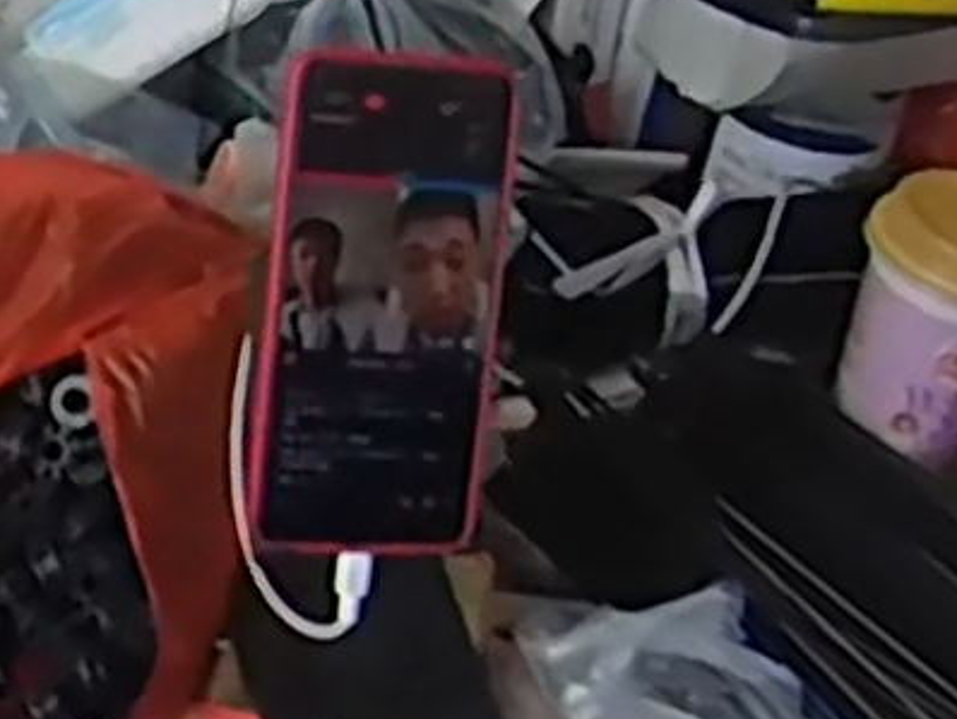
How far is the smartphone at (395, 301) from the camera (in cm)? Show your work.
Edge pixels: (402, 53), (352, 553)
Physical size across the line of sight ≈ 16.3 cm
Size in the image = √((402 - 352)² + (553 - 53)²) = 502 px
Focal length ≈ 1590 px
Depth = focal length × physical size / size in the image = 1590 × 16.3 / 502 = 51.6 cm
